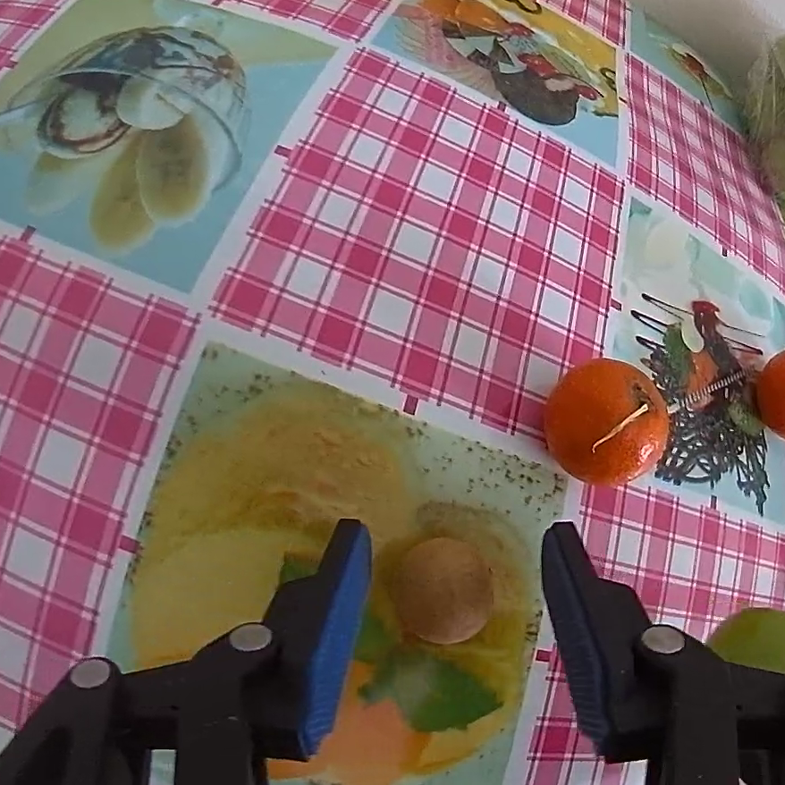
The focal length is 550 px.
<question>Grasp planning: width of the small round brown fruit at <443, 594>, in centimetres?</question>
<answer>About 2.4 cm.</answer>
